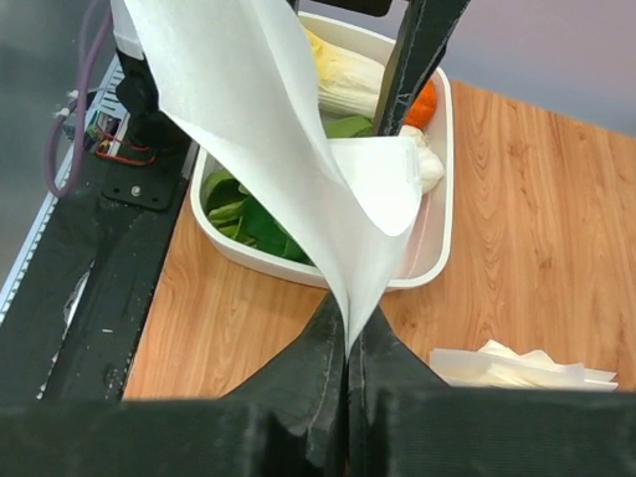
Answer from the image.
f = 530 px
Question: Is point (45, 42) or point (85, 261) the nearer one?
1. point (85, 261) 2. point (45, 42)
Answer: 1.

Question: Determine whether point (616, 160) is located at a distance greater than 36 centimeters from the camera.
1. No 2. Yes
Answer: 2.

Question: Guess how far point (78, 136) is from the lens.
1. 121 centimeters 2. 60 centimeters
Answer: 2.

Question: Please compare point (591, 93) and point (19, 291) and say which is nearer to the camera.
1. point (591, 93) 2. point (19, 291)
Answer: 2.

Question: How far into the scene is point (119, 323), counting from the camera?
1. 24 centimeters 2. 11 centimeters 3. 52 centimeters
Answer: 3.

